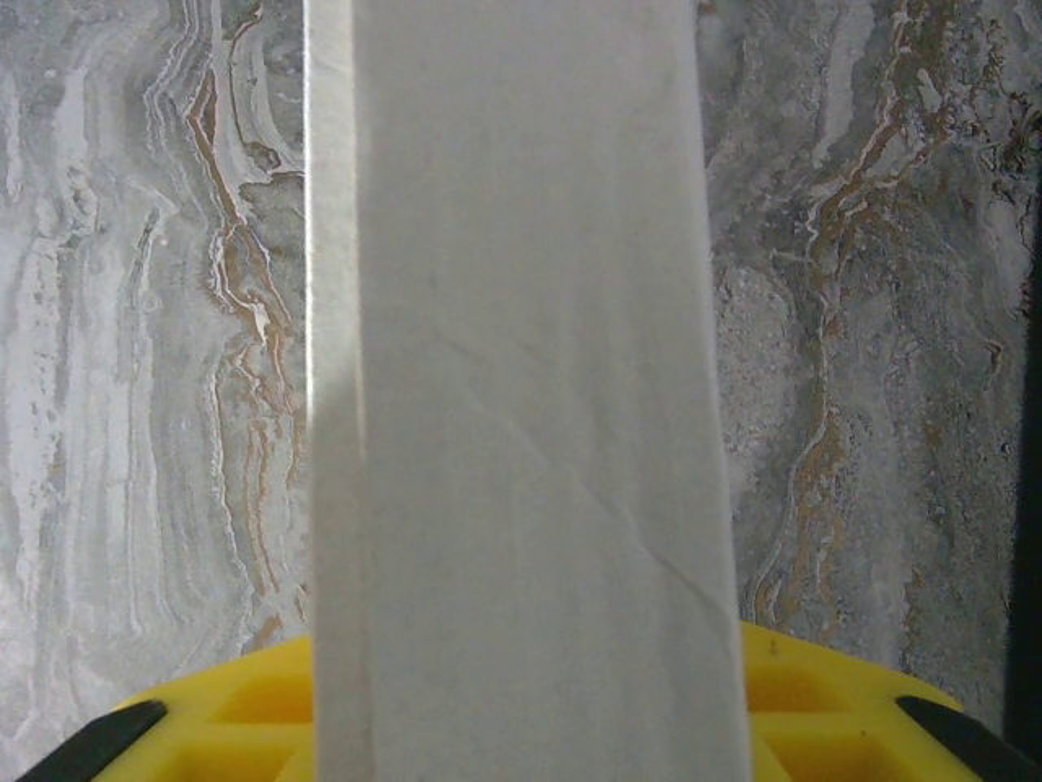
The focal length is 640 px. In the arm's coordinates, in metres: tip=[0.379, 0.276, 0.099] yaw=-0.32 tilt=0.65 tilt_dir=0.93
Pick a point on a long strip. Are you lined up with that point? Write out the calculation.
Long strip: at (526, 619)
Going straight down, the gripper lands at: (530, 632)
Gap right in the picture ~ -0.010 m
Gap up in the picture ~ 0.009 m
Picture right, in the arm's axes = (cos(yaw), sin(yaw)) = (cos(-0.32), sin(-0.32)) = (0.949, -0.315)
Picture up, in the arm's axes = (-sin(yaw), cos(yaw)) = (0.315, 0.949)
Move = gap right * picture right + gap up * picture up = -0.010 * (0.949, -0.315) + 0.009 * (0.315, 0.949) = (-0.007, 0.012) m
New position = tip + move = (0.379, 0.276) + (-0.007, 0.012) = (0.372, 0.288) m
Distance to move = sqrt((-0.007)**2 + 0.012**2) = 0.014 m
Lined up (within 0.02 m)? 0.014 < 0.02, so yes
